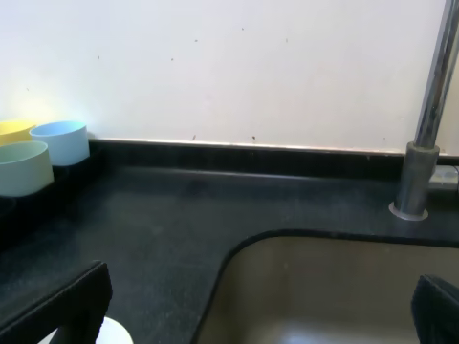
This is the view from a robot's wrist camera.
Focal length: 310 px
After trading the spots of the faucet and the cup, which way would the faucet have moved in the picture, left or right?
left
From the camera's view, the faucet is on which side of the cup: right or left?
right
